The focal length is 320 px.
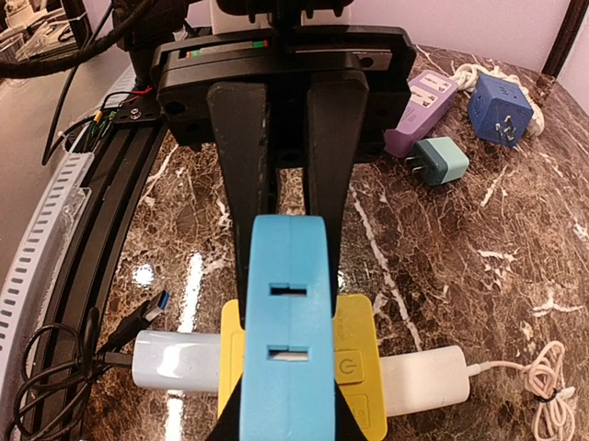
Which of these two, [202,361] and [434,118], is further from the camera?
[434,118]

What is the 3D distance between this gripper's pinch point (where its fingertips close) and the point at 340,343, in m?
0.02

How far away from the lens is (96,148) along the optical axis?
0.31 meters

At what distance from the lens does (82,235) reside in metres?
0.24

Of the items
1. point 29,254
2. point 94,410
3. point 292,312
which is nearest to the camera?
point 292,312

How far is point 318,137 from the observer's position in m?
0.09

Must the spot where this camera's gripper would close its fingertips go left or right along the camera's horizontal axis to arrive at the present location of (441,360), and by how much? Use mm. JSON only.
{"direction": "right", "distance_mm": 68}

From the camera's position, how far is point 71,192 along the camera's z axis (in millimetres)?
271

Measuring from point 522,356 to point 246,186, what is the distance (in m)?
0.24

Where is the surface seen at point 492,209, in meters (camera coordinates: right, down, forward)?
(0.198, -0.012, 0.257)

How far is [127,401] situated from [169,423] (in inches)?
1.32

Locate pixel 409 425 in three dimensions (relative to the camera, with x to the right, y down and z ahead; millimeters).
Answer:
(79, 130, 161)

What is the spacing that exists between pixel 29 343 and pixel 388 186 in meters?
0.33

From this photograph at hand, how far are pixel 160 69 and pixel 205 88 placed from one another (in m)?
0.02

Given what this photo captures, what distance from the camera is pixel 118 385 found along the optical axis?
175mm

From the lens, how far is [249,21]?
106 millimetres

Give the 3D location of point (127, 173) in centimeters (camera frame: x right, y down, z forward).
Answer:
(-15.8, -4.8, 28.7)

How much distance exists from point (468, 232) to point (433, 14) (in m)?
0.46

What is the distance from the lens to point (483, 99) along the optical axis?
29.3 cm

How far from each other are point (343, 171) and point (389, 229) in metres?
0.17

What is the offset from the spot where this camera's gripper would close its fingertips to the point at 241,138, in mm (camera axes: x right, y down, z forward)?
(-14, -77, 0)

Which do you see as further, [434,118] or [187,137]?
[434,118]

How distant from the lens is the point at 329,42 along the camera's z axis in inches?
3.84

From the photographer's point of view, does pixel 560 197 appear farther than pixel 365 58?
Yes

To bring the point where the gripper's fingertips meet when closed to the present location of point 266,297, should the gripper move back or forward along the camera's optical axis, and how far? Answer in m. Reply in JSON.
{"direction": "back", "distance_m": 0.034}

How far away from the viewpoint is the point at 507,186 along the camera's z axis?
0.27 m

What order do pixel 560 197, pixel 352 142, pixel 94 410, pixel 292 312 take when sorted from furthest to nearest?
pixel 560 197 > pixel 94 410 > pixel 352 142 > pixel 292 312
